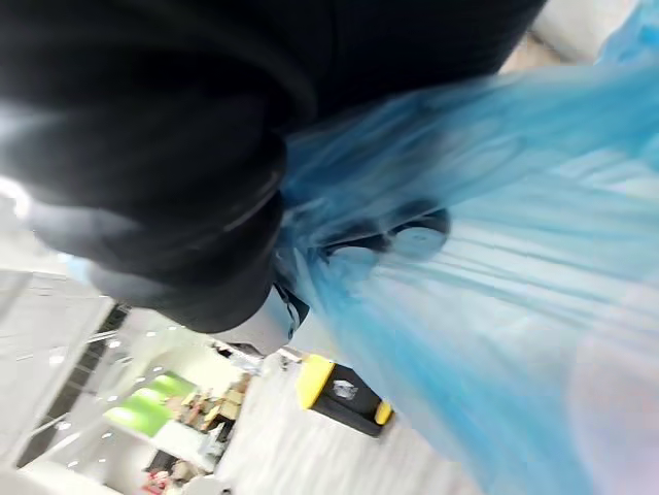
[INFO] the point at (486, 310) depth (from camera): 15.2 cm.
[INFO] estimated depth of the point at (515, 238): 14.8 cm.
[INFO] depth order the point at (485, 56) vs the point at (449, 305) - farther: The point at (449, 305).
